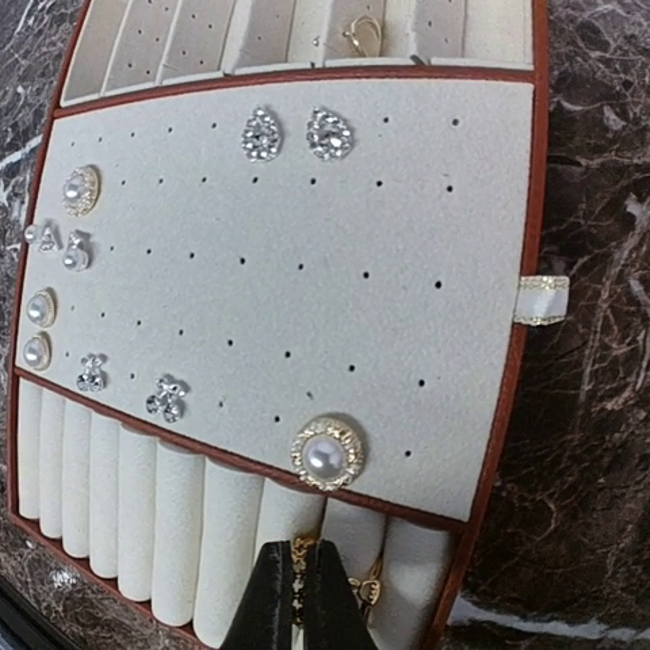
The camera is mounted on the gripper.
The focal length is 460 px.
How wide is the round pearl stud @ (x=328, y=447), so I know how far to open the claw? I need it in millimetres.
15 mm
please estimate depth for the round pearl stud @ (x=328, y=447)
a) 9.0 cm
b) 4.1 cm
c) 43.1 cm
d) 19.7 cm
a
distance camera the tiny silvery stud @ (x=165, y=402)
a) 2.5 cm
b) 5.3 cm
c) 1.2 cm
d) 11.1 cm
d
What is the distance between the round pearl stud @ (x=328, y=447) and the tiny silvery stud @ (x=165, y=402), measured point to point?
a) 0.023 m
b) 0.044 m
b
